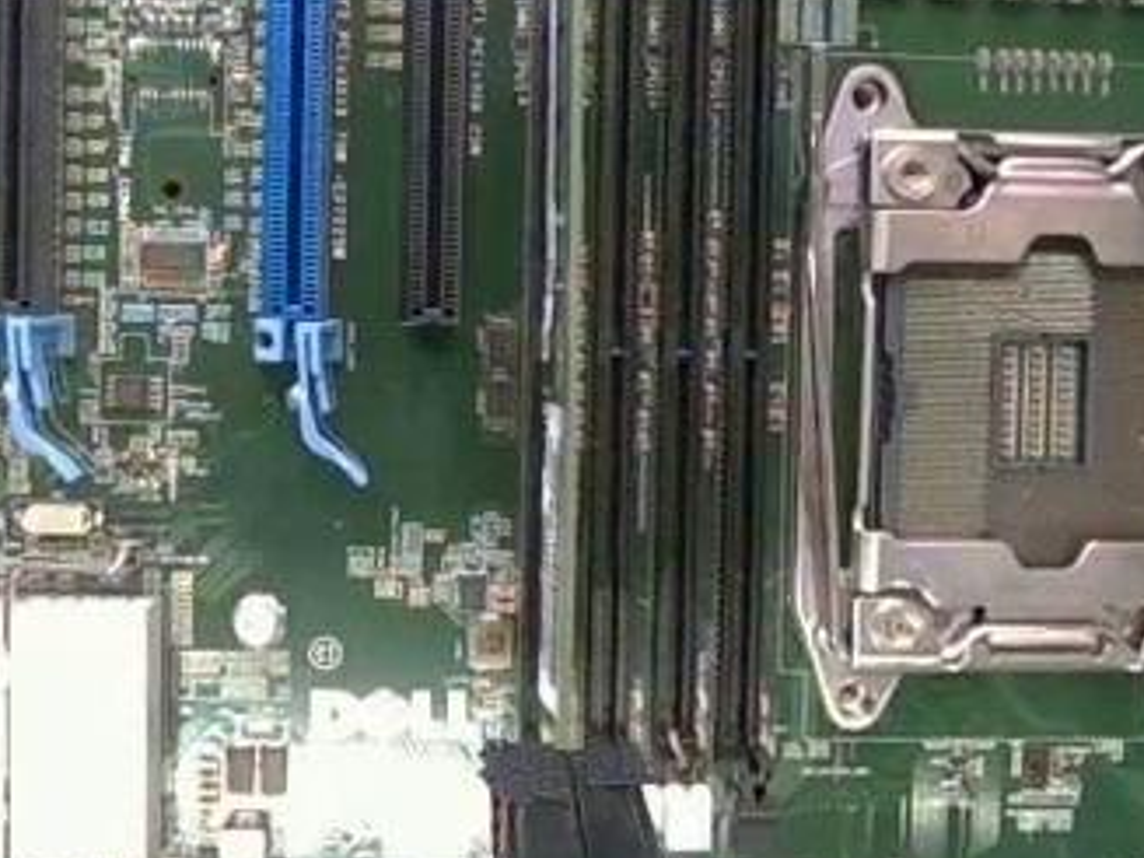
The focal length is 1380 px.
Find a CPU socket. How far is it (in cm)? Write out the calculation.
Pixel: (1047, 411)
Edges: (1054, 134), (1054, 670)
Apparent span = 670 - 134 = 536 px
Real span ≈ 8.3 cm
Depth = focal length · real span / apparent span = 1380 · 8.3 / 536 = 21.4 cm
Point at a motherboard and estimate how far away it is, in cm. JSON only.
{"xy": [729, 141], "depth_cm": 21.2}
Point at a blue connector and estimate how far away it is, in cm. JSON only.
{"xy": [292, 334], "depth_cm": 20.1}
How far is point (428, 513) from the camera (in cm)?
21.3
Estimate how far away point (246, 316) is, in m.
0.211
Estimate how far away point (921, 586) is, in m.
0.211
